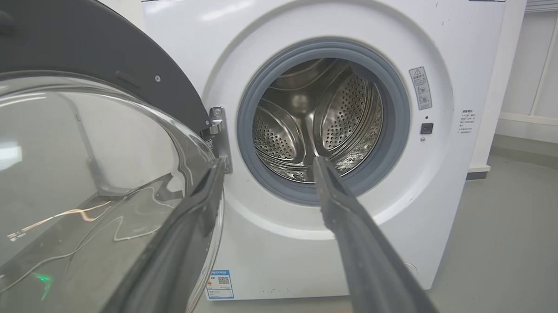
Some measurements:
Judging from the image, how far is the door seen at (94, 49) from pixel (270, 133)? Report lengths in inches. Format: JSON
Answer:
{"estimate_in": 25.5}
Length of the straight line joining pixel (238, 39) and pixel (149, 73)? Report lengths in inches. Format: JSON
Answer:
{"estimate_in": 6.7}
Which is at less depth: the door seen at (94, 49) or pixel (409, 22)? Format: JSON
Answer:
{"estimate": "door seen at (94, 49)"}
Tell me if pixel (412, 48) is nearer to the camera than 7.4 inches. Format: JSON
Answer:
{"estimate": false}
Is pixel (149, 73) less than 20 inches out from the lens? Format: JSON
Answer:
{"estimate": true}
